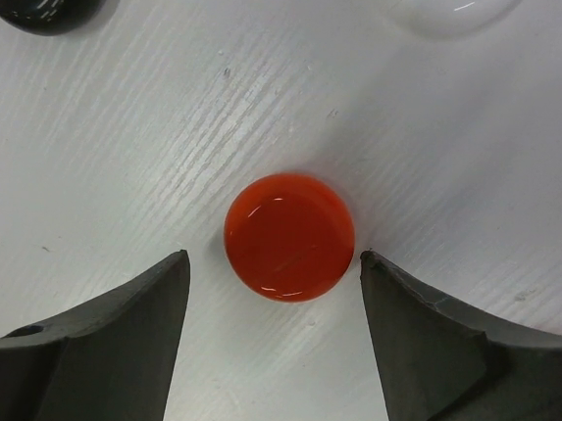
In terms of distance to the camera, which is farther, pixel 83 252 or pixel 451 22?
pixel 83 252

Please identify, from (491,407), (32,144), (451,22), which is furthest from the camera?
(32,144)

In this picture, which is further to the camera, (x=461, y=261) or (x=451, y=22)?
(x=461, y=261)

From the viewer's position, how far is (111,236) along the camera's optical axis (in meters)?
0.17

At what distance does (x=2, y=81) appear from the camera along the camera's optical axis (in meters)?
0.16

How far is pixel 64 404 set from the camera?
2.41 inches

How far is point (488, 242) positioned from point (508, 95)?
0.171 ft

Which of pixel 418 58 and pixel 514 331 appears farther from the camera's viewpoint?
pixel 418 58

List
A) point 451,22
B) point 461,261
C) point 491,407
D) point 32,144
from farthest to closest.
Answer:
1. point 32,144
2. point 461,261
3. point 451,22
4. point 491,407

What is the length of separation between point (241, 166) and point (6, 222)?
12.2 centimetres

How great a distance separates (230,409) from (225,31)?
16.7 cm

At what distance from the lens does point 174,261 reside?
0.423 feet

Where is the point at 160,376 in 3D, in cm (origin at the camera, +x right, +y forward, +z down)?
(-3.5, 11.1, 4.9)

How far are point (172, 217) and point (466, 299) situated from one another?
12.4cm

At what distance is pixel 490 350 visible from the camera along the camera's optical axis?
6.0 centimetres

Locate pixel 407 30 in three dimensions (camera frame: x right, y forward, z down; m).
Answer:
(0.043, 0.130, -0.061)

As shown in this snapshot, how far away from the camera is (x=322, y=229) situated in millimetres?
133

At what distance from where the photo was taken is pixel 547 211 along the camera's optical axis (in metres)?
0.14

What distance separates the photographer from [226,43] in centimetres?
14.2

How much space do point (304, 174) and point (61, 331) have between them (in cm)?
9.8

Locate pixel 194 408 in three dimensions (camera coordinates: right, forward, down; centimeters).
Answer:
(-4.3, 18.6, 9.8)

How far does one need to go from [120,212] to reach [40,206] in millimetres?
41

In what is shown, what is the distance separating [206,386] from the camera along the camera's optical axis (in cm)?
18.1
